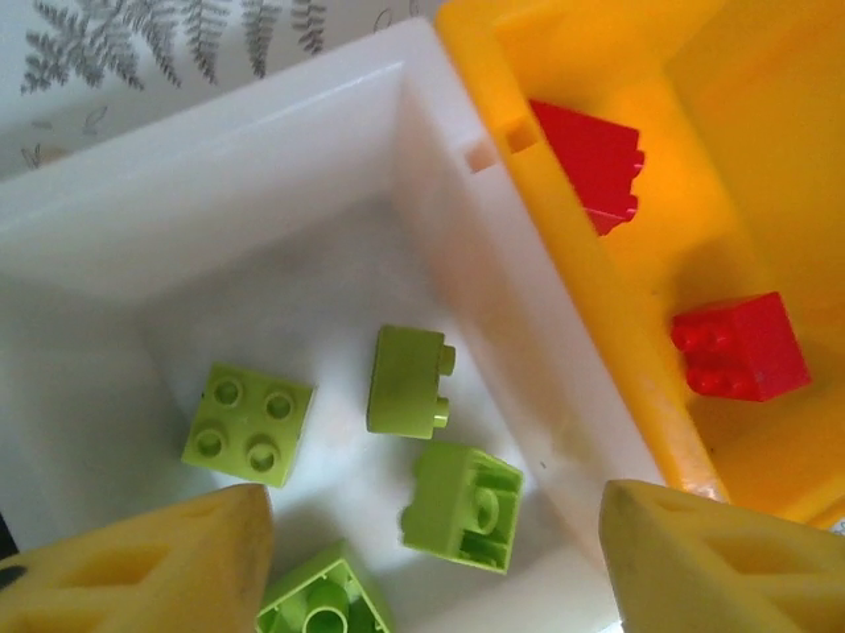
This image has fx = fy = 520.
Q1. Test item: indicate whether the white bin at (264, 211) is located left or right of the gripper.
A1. Left.

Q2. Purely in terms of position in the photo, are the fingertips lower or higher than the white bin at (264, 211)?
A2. Lower.

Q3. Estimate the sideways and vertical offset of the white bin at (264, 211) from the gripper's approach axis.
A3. Left by 4.9cm; up by 3.5cm.

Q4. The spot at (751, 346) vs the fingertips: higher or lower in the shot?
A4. Higher.

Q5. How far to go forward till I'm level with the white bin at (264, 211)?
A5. About 7.7cm.

